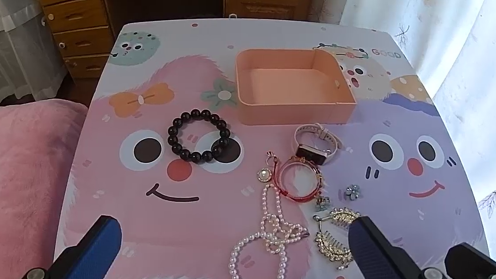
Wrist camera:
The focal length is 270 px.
<question>Choose which is longer in real life, the box at (282, 85) or the watch.</question>
<answer>the box</answer>
<question>Looking at the frame, which way is the box at (282, 85) from the watch, up or down?</question>
<answer>up</answer>
